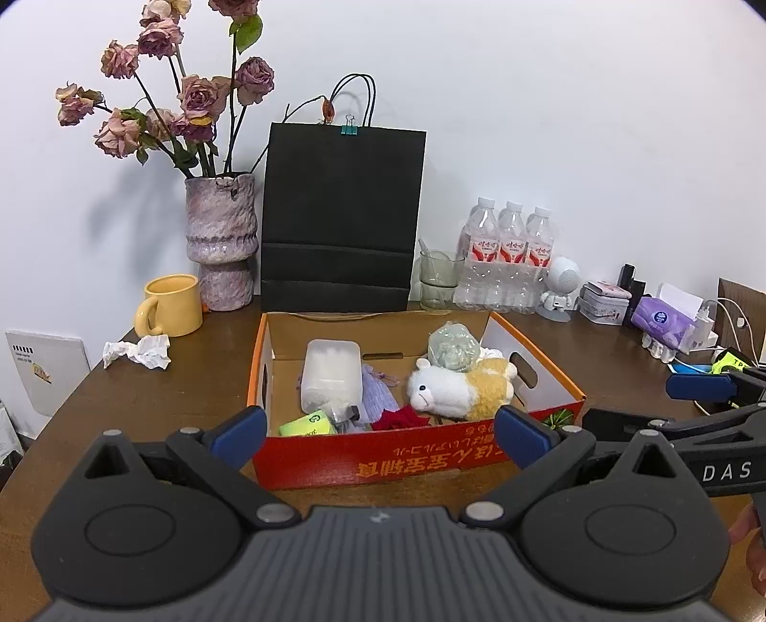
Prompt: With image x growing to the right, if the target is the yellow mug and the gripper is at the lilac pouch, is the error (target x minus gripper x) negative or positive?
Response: negative

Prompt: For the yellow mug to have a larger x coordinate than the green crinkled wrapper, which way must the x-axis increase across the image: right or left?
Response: left

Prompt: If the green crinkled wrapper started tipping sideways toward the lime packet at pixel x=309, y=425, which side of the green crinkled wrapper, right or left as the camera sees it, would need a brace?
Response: left

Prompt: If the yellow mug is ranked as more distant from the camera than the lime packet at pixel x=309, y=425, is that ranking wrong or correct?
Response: correct

